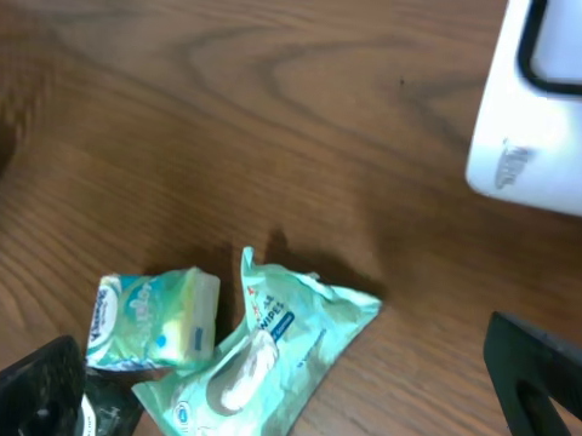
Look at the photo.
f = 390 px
From where the picture was taken, the white scanner at x=578, y=109 is about 15.2 cm away.
Of the green tissue pack at x=154, y=317 and the teal wipes pack at x=275, y=345, the shallower in depth is the teal wipes pack.
The distance from the white scanner at x=578, y=109 to the teal wipes pack at x=275, y=345 is 15.5 cm.
As for pixel x=575, y=210 and pixel x=120, y=396, the farther away is pixel x=120, y=396.
Seen from the camera, pixel x=420, y=178 lies at a depth of 22.9 cm.
Between pixel x=176, y=116 and pixel x=523, y=98, the lens is nearest to pixel x=523, y=98.
